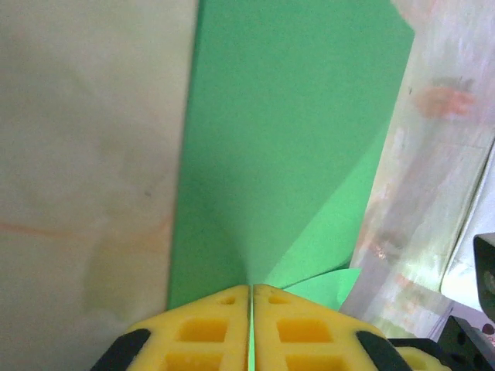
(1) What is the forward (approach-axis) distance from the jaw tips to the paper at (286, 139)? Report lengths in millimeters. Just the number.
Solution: 16
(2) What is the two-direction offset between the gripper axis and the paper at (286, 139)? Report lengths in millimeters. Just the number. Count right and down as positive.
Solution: [10, -41]
